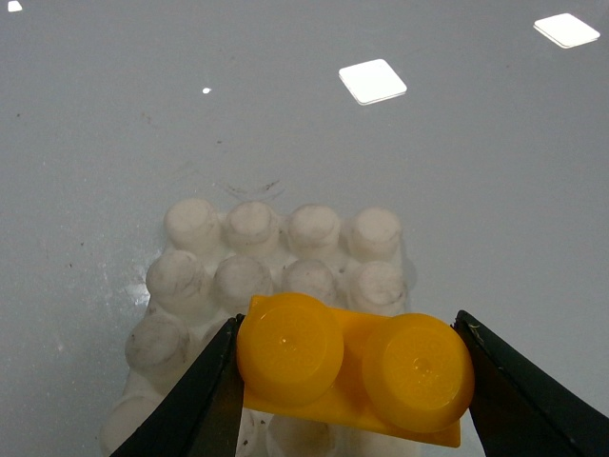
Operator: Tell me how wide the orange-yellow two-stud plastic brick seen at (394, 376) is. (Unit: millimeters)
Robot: My estimate is 28 millimeters.
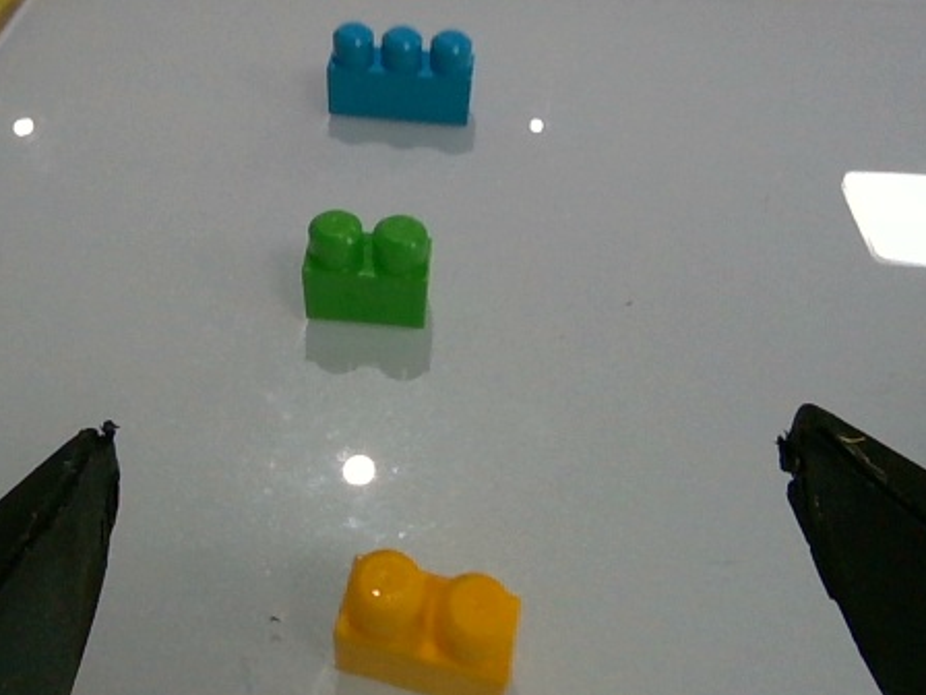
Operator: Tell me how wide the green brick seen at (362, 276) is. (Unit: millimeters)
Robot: My estimate is 64 millimeters.
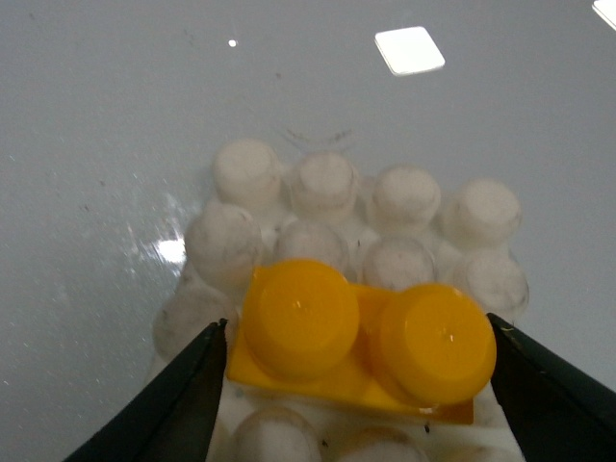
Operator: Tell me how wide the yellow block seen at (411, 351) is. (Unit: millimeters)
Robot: My estimate is 28 millimeters.
